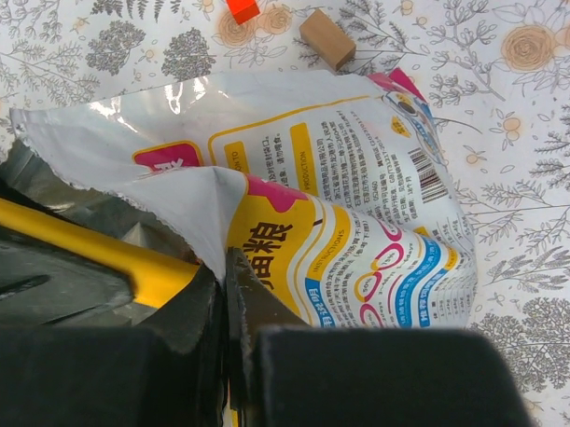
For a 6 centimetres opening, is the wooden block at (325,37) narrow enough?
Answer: Yes.
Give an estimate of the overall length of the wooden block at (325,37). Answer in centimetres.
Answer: 5.4 centimetres.
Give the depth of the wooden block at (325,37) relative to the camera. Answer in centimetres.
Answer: 36.3 centimetres.
